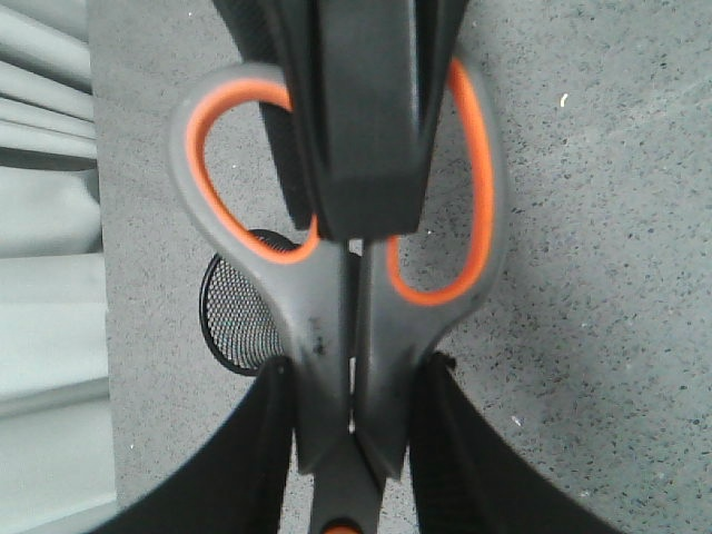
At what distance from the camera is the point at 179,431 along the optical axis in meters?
0.478

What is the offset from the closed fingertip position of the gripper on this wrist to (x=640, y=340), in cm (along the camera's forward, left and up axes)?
(19.1, -15.8, -2.0)

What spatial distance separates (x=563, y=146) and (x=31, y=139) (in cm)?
51.6

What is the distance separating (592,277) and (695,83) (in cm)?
12.2

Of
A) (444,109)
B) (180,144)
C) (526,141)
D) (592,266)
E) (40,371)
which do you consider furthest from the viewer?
(40,371)

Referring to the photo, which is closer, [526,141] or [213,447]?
[213,447]

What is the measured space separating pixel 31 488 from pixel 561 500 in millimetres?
530

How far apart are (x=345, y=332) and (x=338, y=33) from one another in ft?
0.179

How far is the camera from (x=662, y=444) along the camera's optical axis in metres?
0.296

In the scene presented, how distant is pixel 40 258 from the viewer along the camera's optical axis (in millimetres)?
551

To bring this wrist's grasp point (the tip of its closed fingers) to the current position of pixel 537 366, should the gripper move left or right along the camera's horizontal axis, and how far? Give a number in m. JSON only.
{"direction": "right", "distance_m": 0.110}

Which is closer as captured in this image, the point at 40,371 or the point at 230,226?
the point at 230,226

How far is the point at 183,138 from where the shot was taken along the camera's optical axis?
0.334 ft

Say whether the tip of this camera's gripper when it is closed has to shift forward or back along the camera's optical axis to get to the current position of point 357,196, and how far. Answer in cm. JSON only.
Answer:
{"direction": "back", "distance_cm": 2.3}

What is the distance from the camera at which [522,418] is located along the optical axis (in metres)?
0.334

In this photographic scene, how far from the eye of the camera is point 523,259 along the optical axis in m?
0.347

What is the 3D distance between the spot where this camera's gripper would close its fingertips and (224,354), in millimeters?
257

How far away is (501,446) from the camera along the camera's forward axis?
8.1 centimetres

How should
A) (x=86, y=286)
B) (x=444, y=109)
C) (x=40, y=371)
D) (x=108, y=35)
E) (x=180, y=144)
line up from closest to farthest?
(x=180, y=144), (x=444, y=109), (x=40, y=371), (x=86, y=286), (x=108, y=35)

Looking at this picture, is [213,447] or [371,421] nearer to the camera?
[213,447]

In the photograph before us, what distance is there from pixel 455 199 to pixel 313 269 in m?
0.285

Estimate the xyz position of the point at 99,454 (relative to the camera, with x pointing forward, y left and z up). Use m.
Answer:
(0.526, 0.244, -0.199)

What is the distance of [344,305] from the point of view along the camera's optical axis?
107 mm

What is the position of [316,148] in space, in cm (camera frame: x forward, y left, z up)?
(8.9, 0.7, 1.6)

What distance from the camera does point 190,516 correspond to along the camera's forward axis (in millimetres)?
63

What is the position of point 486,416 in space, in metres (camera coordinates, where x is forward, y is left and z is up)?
(0.346, -0.081, -0.108)

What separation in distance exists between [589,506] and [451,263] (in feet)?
0.530
